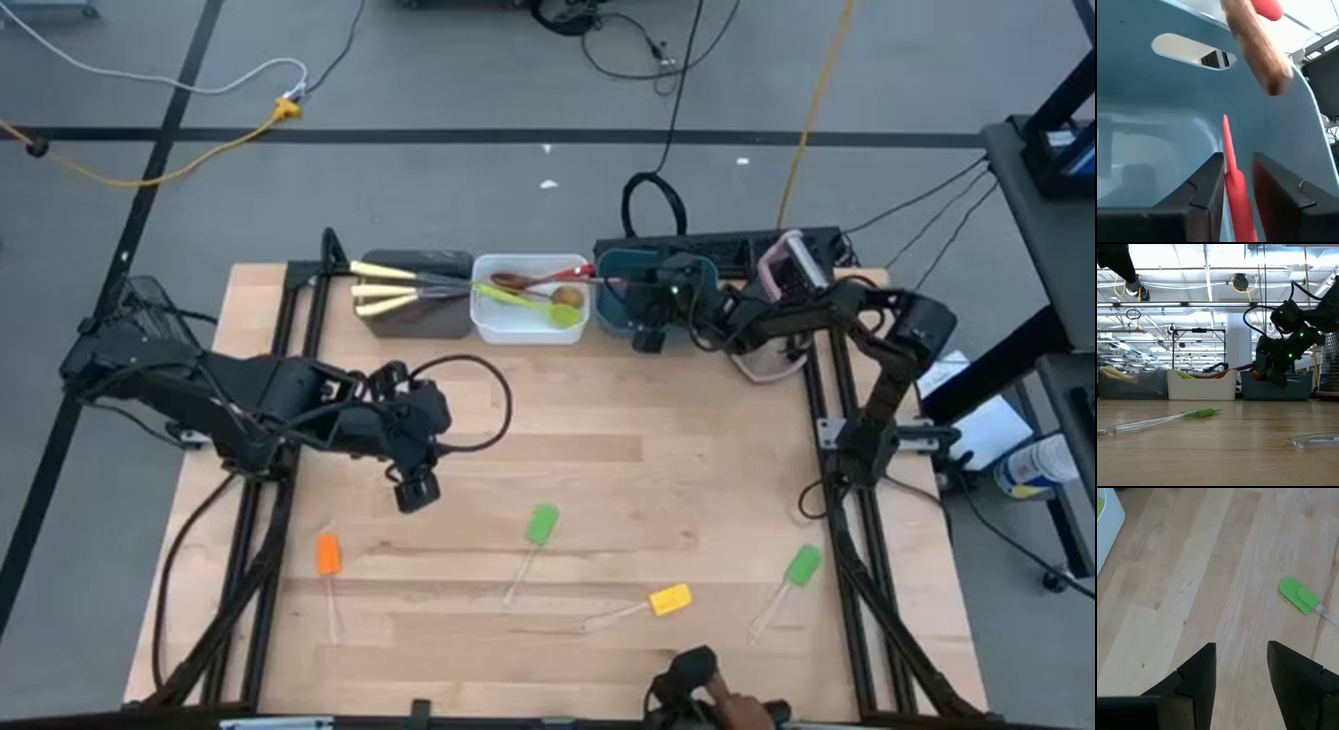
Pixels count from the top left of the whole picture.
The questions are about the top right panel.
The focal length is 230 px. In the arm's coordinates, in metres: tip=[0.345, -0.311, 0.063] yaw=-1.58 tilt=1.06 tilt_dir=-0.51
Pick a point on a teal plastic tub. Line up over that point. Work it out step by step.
Teal plastic tub: pixel (1128, 99)
Going straight down, the gripper lands at: (1176, 183)
Gap right in the image ≈ -0.042 m
Gap up in the image ≈ 0.040 m
Image right, in the arm's axes = (cos(yaw), sin(yaw)) = (cos(-1.58), sin(-1.58)) = (-0.009, -1.000)
Image up, in the arm's axes = (-sin(yaw), cos(yaw)) = (1.000, -0.009)
Move = gap right × image right + gap up × image up = -0.042 × (-0.009, -1.000) + 0.040 × (1.000, -0.009) = (0.040, 0.042) m
Goal = tip + move = (0.345, -0.311) + (0.040, 0.042) = (0.385, -0.269) m
Distance to move = √(0.040² + 0.042²) = 0.058 m
Lined up to begin with (within 0.02 m)? 0.058 ≥ 0.02, so no
